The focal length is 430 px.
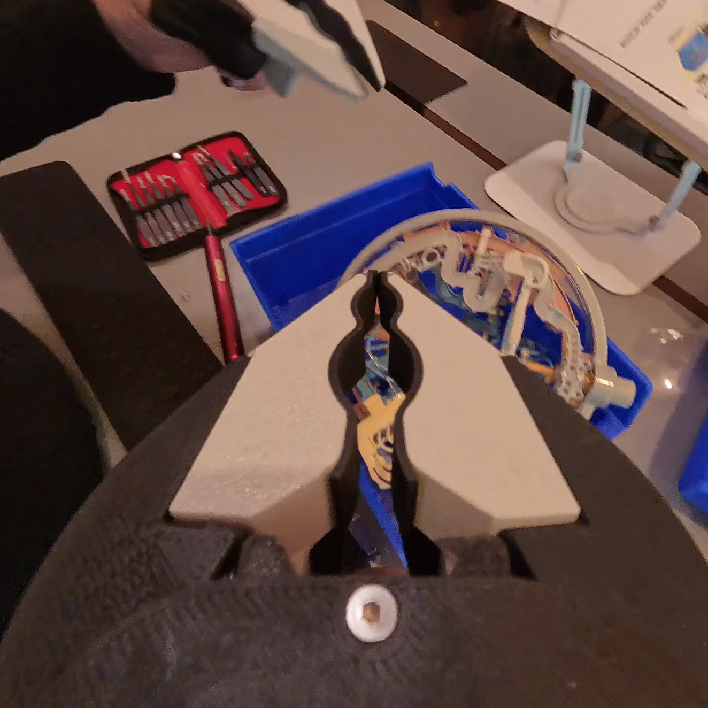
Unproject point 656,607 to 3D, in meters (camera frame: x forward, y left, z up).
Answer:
(0.055, -0.038, -0.031)

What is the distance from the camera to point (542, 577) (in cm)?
5.8

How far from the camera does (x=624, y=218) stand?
0.49 meters

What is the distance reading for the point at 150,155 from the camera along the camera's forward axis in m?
0.57

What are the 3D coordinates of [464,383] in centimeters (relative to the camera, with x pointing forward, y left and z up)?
(8.7, -2.3, -0.5)

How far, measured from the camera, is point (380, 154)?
0.56m

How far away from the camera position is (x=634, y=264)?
1.517 feet

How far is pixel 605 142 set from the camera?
1.837 feet

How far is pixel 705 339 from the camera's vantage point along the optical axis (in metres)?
0.42

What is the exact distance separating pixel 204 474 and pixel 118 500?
12mm

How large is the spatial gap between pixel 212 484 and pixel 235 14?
0.24 meters

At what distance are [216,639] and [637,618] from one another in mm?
50

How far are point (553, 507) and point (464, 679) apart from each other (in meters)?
0.03

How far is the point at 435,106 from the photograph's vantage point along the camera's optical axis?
0.61 meters

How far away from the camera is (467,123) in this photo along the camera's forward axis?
0.59 metres

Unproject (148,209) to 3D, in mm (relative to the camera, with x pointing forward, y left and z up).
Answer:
(519, 245, 177)
